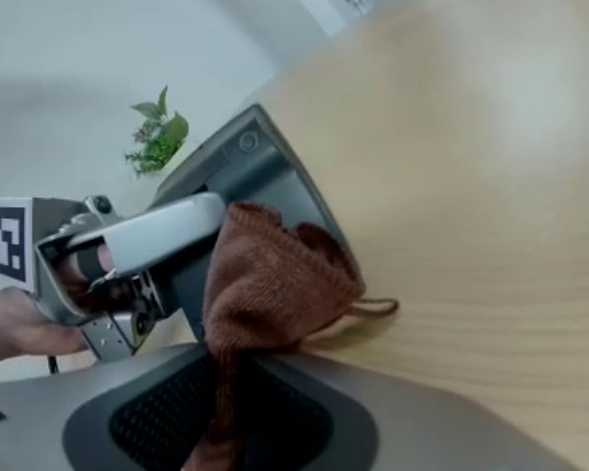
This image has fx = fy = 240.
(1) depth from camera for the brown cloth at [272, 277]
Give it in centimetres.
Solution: 9.4 cm.
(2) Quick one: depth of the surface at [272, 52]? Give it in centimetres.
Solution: 104.3 cm.
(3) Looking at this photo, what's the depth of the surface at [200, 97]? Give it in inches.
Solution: 27.4 in.
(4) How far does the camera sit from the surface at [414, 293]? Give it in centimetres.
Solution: 11.5 cm.
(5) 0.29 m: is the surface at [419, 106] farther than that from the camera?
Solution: No.
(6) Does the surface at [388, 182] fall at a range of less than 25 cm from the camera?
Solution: Yes.
